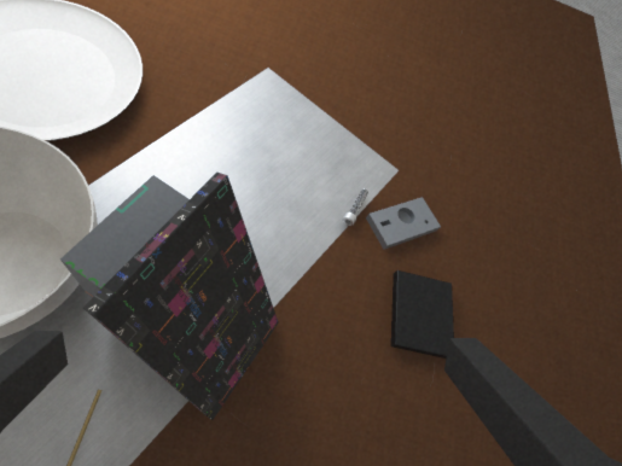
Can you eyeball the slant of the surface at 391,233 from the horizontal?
~0 degrees
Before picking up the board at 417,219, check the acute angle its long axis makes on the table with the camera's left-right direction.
~26 degrees
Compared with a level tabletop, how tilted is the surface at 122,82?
~23 degrees
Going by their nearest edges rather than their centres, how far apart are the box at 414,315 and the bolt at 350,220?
~2.5 inches
